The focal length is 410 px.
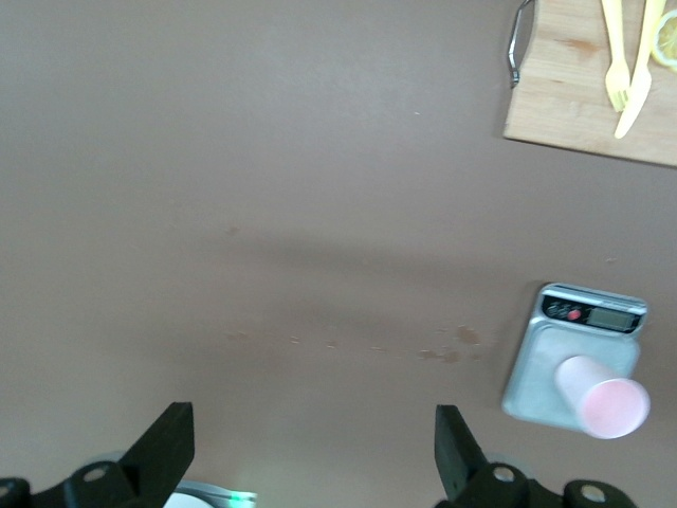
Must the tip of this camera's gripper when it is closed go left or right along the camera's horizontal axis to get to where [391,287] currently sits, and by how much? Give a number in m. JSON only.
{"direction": "right", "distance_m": 0.080}

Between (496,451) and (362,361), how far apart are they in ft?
0.84

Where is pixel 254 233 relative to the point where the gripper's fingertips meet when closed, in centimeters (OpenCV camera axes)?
(-10.9, -9.7, 39.5)

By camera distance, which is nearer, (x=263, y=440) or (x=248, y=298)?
(x=248, y=298)

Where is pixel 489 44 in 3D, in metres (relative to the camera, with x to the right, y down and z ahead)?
(0.179, -0.259, 0.493)

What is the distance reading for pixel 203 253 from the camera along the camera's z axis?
56.9cm

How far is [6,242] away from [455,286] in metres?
0.63

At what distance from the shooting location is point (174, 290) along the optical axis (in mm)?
584

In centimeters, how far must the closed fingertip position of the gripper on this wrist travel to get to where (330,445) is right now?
52.4

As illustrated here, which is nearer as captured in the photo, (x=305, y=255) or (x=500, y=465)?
(x=500, y=465)

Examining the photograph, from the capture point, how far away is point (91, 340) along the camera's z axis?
60.7cm

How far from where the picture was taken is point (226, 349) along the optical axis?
60.3 centimetres

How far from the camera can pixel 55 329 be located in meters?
0.60

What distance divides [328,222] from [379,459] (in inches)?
15.01

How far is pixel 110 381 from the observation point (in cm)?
62.2

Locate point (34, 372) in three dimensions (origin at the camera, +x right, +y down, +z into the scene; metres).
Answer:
(-0.471, 0.174, 0.623)

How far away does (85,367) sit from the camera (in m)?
0.62

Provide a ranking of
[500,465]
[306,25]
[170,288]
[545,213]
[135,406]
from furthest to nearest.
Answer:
[135,406] → [170,288] → [545,213] → [306,25] → [500,465]

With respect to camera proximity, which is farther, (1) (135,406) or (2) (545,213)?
(1) (135,406)

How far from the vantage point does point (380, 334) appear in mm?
590

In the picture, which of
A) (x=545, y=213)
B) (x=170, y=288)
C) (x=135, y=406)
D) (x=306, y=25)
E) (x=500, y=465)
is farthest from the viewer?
(x=135, y=406)

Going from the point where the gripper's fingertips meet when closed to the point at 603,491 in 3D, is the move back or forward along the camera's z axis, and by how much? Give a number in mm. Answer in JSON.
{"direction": "back", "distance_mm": 70}

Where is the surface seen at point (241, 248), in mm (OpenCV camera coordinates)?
(-138, -14, 565)

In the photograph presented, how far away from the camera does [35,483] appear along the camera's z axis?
0.67 metres

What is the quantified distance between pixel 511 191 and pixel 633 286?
8.65 inches

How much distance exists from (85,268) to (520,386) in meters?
0.64

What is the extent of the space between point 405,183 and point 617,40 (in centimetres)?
29.4
